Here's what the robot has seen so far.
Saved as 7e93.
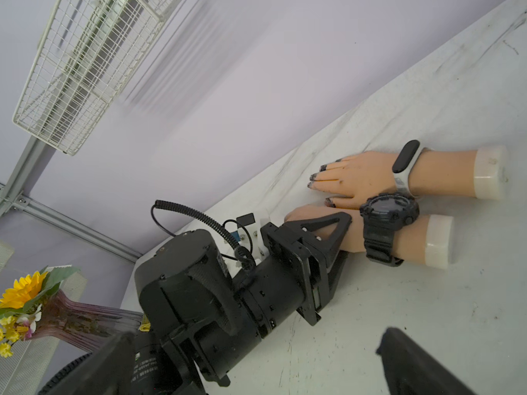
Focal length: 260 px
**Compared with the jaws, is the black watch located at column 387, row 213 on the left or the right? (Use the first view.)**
right

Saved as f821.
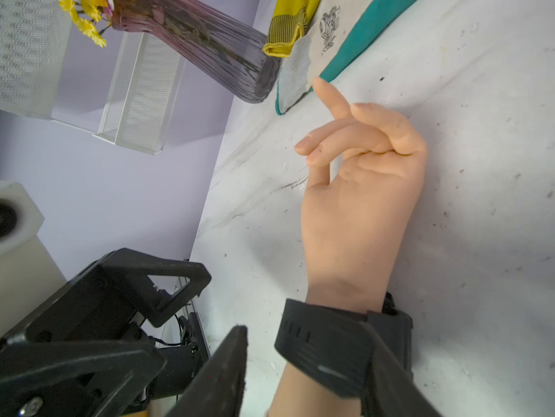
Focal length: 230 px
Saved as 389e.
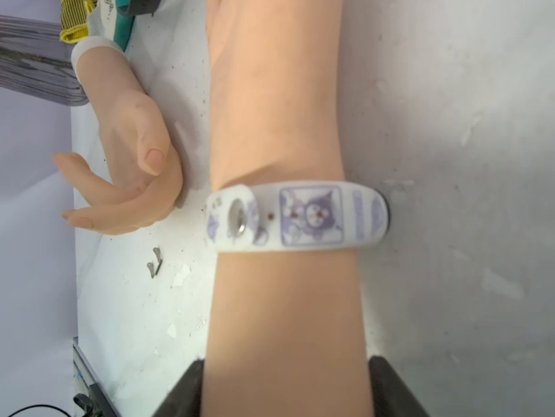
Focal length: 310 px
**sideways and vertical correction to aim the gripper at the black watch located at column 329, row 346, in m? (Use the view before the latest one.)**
right by 0.012 m and down by 0.003 m

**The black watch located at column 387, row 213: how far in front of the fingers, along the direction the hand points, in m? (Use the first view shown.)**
0.159 m

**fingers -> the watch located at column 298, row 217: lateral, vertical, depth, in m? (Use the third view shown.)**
right by 0.003 m, up by 0.050 m and forward by 0.005 m

